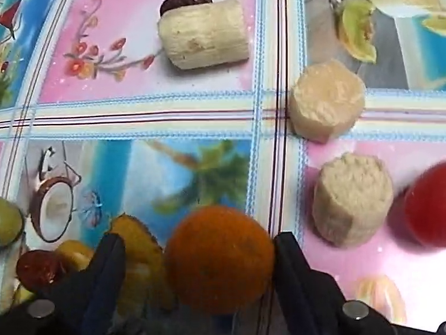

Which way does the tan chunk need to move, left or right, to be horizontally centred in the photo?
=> Left
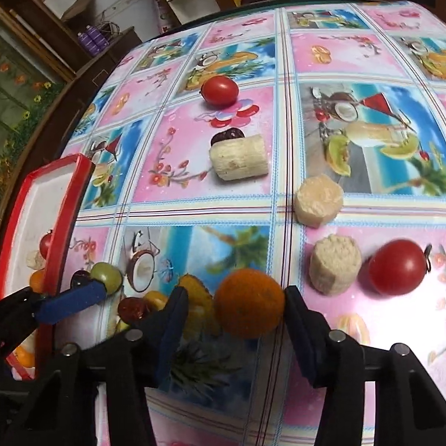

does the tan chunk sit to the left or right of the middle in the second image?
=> Right
